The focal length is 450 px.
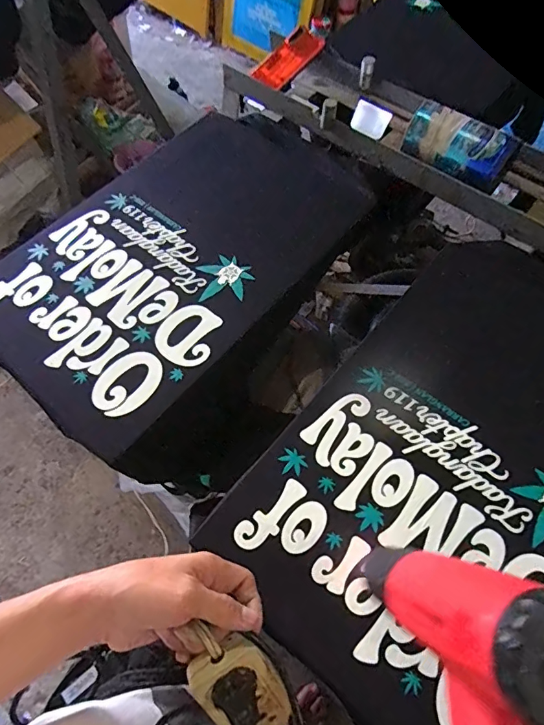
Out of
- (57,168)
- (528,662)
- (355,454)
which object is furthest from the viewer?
(57,168)

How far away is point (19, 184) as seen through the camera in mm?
1634

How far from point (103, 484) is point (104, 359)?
909mm

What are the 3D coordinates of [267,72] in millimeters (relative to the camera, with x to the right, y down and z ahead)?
(-9, -625, 964)

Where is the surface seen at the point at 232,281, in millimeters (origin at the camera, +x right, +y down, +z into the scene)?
(-63, -129, 716)

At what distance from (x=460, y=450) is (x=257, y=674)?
363 mm

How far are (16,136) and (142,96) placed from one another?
0.659m

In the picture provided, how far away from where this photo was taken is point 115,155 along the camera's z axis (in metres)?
2.067

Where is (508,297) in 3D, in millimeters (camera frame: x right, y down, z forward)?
(423, -116, 799)

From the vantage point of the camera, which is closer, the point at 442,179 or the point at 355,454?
the point at 355,454

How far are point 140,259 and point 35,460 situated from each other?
41.02 inches

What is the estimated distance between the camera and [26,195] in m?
1.666

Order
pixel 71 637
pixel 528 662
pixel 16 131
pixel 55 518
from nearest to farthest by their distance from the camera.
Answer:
1. pixel 528 662
2. pixel 71 637
3. pixel 55 518
4. pixel 16 131

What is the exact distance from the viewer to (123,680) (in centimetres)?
42.1

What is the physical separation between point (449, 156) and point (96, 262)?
62.9cm

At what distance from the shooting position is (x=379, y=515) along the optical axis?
1.768ft

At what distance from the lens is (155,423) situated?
610mm

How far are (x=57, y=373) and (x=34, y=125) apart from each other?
1.491 meters

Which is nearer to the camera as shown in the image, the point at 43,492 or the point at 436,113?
the point at 436,113

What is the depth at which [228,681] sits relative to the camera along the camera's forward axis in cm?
33.8

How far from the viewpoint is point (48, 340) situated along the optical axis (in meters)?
0.672

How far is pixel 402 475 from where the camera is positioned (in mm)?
562

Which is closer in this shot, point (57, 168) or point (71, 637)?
point (71, 637)
